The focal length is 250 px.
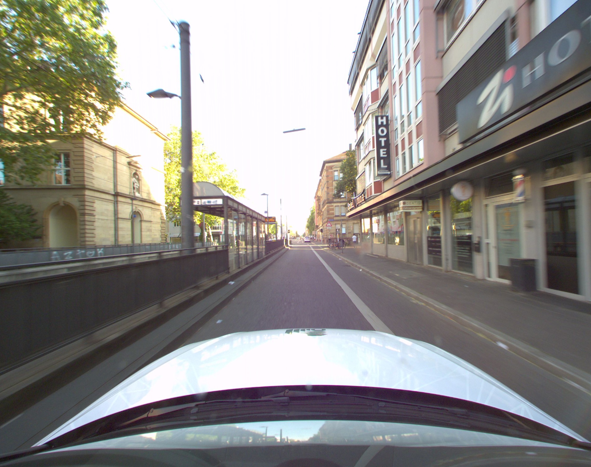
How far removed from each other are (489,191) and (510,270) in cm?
252

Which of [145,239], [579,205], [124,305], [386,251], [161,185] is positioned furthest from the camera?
[161,185]

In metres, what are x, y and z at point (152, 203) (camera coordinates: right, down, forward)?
(-18.09, -3.69, 32.02)

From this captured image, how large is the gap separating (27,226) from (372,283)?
85.7 ft

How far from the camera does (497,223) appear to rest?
6.59 m

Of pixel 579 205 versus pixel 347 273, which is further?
pixel 347 273

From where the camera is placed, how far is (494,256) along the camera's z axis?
6711mm

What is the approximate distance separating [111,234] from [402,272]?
90.1 ft

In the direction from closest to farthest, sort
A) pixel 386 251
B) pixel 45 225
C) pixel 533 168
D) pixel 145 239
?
pixel 533 168 → pixel 386 251 → pixel 45 225 → pixel 145 239

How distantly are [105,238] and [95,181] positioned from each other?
535 centimetres

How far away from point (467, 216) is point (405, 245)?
4547 mm

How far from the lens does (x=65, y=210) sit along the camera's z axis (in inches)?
947

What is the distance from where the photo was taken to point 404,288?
22.3 feet

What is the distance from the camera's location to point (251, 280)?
8.82m

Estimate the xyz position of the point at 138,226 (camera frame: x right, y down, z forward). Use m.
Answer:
(-18.16, -0.79, 29.36)

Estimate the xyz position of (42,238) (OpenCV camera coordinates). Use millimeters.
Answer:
(-21891, 462, 22121)

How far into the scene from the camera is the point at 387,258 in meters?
14.7

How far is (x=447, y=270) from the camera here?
8785 millimetres

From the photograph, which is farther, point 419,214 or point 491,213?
point 419,214

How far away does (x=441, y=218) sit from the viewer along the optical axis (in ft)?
29.0

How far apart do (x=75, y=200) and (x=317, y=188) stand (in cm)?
5753

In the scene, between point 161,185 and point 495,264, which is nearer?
point 495,264

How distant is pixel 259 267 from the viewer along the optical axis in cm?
1186
